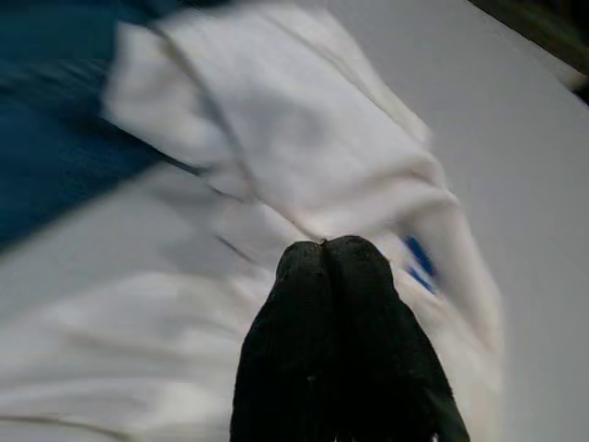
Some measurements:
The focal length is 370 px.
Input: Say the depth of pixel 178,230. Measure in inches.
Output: 6.6 inches
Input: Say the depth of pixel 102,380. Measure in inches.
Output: 5.1 inches
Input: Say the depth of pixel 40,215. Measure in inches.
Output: 5.8 inches
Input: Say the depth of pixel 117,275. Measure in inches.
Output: 5.9 inches
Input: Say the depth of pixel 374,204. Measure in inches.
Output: 6.6 inches
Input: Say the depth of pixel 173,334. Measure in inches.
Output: 5.7 inches
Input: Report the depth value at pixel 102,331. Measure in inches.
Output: 5.4 inches
